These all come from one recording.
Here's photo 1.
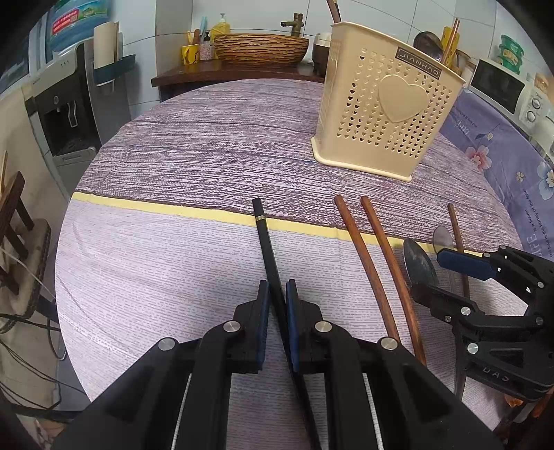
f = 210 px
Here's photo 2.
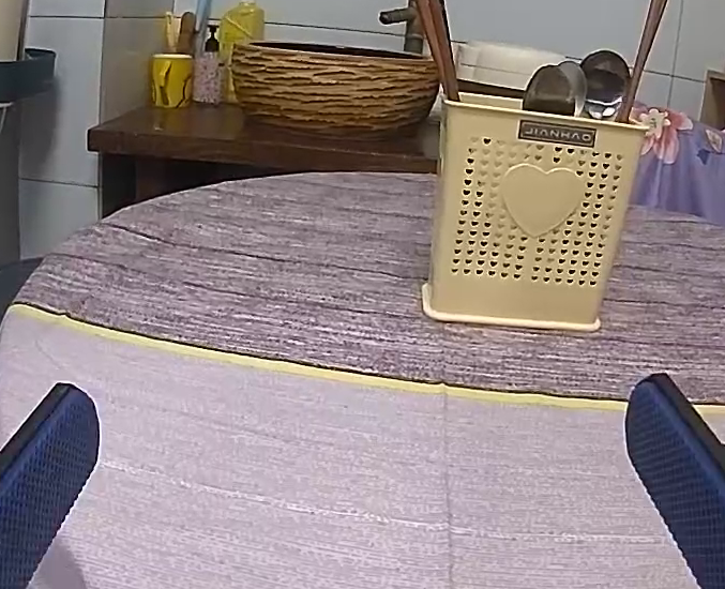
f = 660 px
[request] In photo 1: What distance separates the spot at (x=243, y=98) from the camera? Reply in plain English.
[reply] Its depth is about 32.9 centimeters.
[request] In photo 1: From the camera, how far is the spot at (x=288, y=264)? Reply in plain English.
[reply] Around 14.3 centimeters.
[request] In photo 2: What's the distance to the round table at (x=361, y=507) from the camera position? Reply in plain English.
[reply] Looks like 28.5 centimeters.
